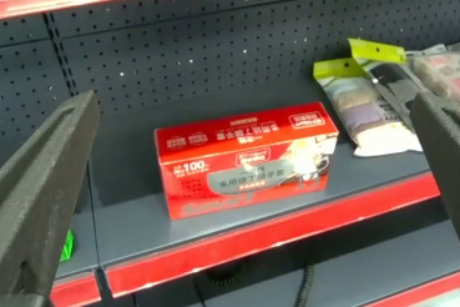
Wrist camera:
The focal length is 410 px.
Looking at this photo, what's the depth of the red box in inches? 20.8
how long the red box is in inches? 9.1
